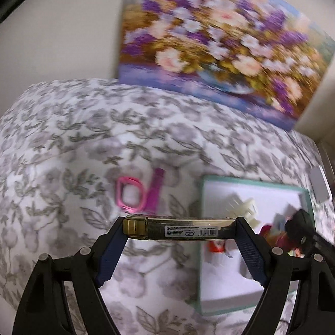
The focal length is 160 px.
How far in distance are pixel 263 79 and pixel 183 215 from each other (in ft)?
1.343

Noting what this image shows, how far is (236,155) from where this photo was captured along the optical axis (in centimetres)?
33.3

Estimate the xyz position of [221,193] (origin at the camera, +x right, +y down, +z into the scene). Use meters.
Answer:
(0.099, 0.047, 0.279)

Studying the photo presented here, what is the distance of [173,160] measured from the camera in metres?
0.304

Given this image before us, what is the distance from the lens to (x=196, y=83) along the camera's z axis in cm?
39.6

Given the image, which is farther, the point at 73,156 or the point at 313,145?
the point at 313,145

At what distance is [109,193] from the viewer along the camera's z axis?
0.852 ft

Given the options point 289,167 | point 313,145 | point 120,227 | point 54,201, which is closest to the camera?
point 120,227

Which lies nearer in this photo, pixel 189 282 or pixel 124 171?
pixel 189 282

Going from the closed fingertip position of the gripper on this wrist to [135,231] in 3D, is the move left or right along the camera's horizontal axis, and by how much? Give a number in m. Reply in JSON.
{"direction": "left", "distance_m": 0.032}

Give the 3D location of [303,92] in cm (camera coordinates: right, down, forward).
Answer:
(40.0, -23.8, 30.1)

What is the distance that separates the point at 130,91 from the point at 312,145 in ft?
2.262

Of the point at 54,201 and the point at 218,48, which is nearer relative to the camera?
the point at 54,201

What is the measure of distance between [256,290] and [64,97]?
2.258 ft

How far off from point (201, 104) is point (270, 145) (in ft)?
0.730

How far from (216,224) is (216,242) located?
0.140 meters

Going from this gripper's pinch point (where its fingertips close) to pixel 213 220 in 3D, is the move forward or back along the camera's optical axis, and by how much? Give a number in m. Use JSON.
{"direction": "back", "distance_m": 0.023}

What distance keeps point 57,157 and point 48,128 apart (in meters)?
0.122

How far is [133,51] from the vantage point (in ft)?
1.148

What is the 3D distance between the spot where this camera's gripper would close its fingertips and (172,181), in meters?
0.157

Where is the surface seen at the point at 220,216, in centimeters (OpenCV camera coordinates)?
(9.2, 8.5, 25.7)

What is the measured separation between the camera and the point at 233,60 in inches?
12.53

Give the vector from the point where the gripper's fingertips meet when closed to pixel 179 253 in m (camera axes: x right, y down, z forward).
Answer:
(0.007, 0.092, 0.094)

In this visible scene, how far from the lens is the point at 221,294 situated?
185 mm

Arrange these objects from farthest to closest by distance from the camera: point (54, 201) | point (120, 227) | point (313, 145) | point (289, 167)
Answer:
point (313, 145)
point (289, 167)
point (54, 201)
point (120, 227)

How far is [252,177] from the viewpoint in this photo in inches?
12.12

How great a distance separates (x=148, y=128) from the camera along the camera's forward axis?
0.338 meters
